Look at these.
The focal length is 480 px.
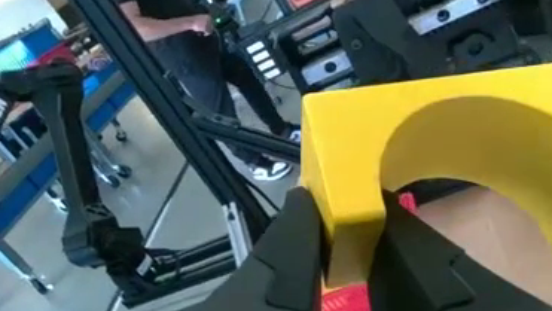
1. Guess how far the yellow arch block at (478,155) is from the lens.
0.12 m or so.
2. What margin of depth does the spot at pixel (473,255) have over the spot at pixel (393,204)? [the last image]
0.40 m farther.
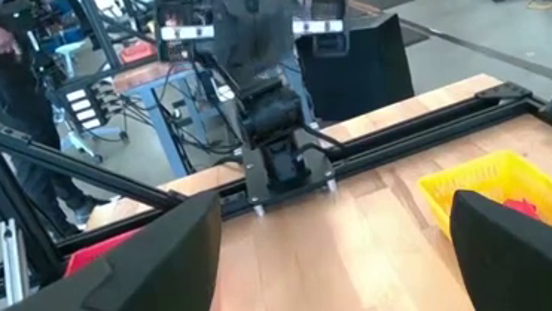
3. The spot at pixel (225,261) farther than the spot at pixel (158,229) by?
It's 0.53 m farther away.
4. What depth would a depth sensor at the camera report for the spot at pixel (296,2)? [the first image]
Roughly 2.02 m.
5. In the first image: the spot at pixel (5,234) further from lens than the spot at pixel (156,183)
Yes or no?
no
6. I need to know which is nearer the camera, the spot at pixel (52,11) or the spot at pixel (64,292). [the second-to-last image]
The spot at pixel (64,292) is the nearer one.
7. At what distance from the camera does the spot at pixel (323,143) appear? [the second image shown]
About 0.75 m from the camera.
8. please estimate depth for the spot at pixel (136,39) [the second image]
2.21 m.
